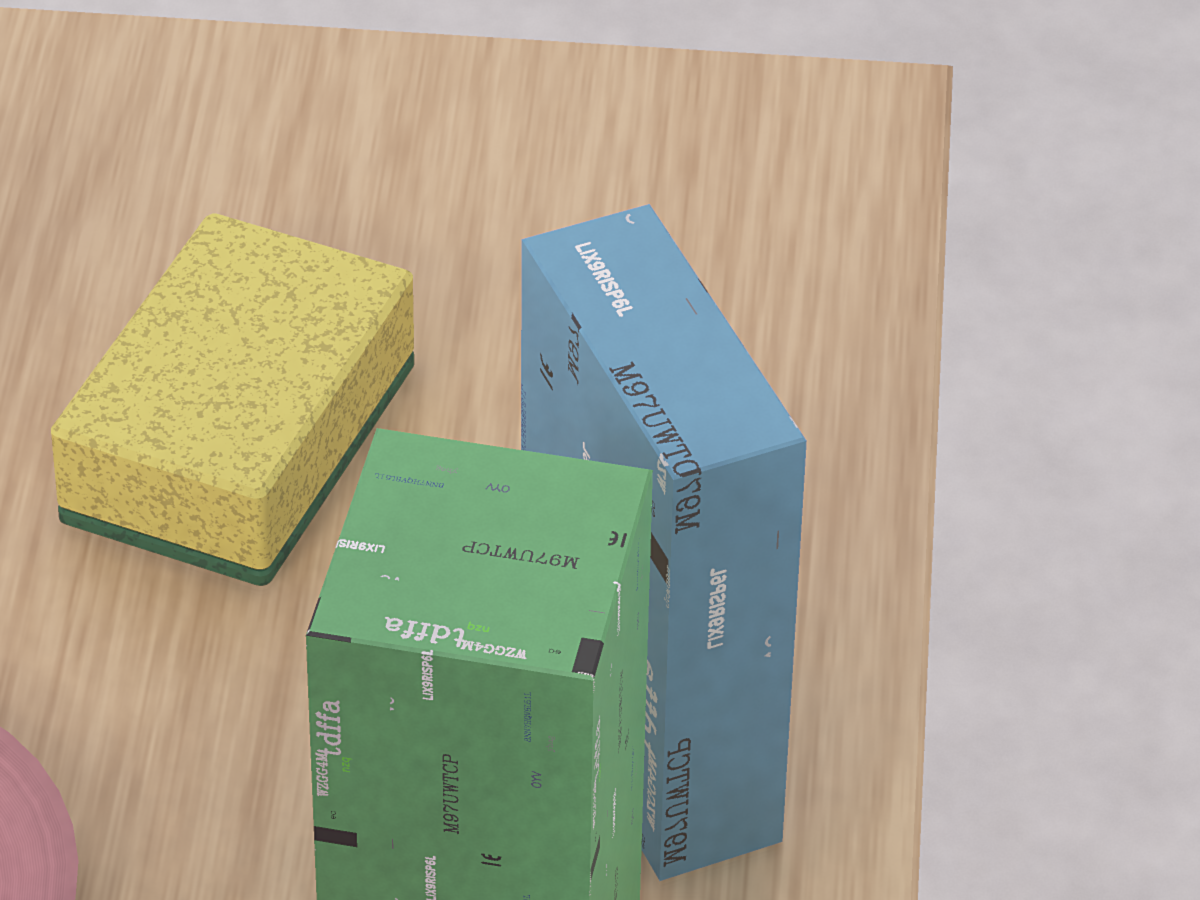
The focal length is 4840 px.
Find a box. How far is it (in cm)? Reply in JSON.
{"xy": [714, 515], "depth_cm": 124.0}
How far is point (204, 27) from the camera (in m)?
1.597
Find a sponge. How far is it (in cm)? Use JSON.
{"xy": [234, 399], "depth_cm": 141.3}
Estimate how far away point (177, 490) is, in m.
1.397
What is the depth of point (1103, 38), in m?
2.822
